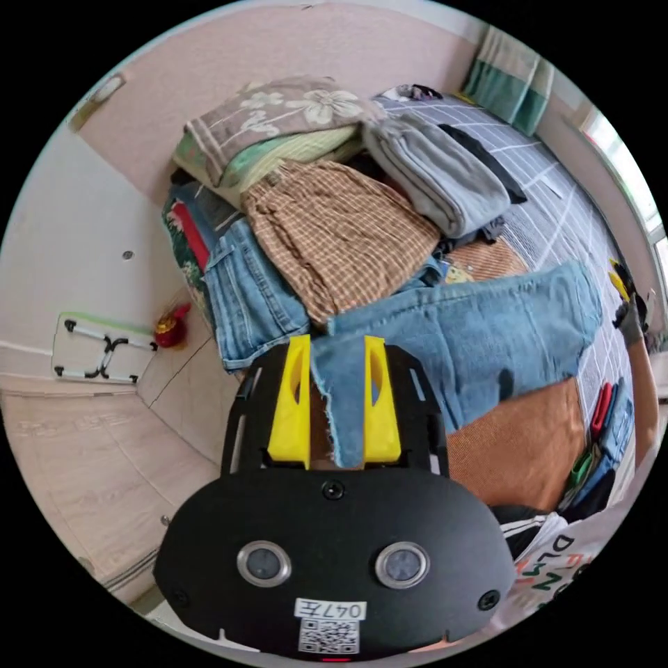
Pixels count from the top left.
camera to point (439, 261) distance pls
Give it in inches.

About 23.2 inches.

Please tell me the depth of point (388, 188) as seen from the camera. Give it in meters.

About 0.514 meters.

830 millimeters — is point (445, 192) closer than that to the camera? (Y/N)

Y.

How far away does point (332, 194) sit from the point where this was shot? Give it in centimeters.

About 52.6 centimeters.

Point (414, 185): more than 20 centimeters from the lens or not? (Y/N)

Y.

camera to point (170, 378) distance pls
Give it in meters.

About 1.564 meters.

